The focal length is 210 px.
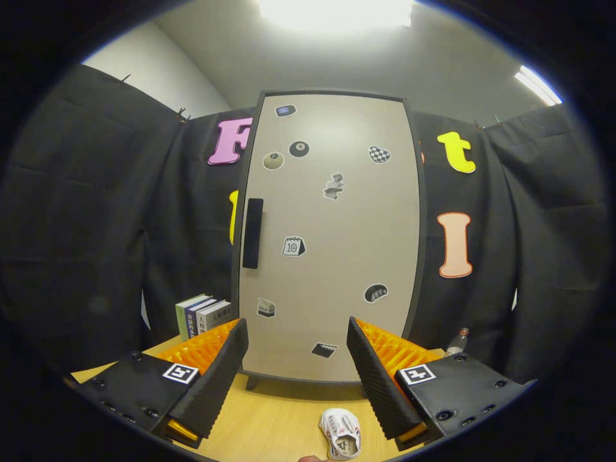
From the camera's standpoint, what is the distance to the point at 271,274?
1.325 feet

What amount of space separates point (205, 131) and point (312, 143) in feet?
3.01

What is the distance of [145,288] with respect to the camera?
0.87 metres

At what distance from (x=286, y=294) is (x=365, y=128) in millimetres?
442

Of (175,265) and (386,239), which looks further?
(175,265)

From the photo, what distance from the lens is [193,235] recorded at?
2.904 feet

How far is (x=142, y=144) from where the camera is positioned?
30.81 inches

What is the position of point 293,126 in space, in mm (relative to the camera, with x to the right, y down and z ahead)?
(-31, -271, 421)

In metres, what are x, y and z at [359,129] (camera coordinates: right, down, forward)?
(0.113, -0.259, 0.406)

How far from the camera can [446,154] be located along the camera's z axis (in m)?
0.78

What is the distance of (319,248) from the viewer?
0.40 m

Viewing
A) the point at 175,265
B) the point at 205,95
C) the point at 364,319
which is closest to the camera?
the point at 364,319

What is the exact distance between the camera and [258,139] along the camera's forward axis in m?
0.43

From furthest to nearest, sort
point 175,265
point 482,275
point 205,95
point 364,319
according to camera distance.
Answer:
point 205,95 > point 175,265 > point 482,275 > point 364,319

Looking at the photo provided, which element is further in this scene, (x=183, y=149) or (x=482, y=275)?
(x=183, y=149)

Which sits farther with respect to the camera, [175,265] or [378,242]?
[175,265]

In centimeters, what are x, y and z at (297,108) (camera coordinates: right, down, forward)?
(-2.3, -34.1, 42.6)

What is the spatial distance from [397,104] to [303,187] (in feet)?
1.17

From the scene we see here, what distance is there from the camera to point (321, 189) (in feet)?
1.32

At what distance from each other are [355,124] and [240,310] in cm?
53.0

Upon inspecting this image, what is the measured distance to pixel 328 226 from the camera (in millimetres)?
399

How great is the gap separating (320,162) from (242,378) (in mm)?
705

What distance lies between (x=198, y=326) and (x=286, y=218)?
481 millimetres
